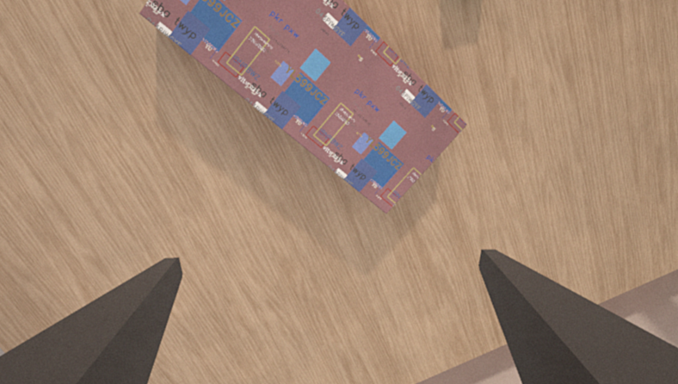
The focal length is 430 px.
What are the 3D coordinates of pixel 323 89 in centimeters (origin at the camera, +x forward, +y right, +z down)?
(32.3, -1.1, -7.8)

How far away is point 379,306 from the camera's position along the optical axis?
1.483 feet

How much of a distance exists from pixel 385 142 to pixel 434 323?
0.235 metres

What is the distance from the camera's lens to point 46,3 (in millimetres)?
321

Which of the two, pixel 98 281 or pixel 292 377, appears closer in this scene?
pixel 98 281

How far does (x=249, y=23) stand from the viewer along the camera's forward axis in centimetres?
30.1

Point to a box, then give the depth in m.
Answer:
(317,80), 0.320 m

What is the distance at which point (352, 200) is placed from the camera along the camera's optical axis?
0.409m

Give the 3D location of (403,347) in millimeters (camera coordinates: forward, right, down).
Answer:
(474, 72, 174)

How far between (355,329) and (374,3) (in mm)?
321

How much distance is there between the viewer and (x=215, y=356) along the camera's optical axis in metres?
0.439

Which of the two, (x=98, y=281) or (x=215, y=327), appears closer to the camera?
(x=98, y=281)

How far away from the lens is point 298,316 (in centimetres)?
44.0

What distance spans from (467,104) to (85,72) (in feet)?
1.068

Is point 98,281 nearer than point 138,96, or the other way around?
point 138,96

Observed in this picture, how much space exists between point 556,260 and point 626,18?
25.0cm

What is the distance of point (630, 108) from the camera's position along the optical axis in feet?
1.393

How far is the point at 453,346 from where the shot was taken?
48.5cm
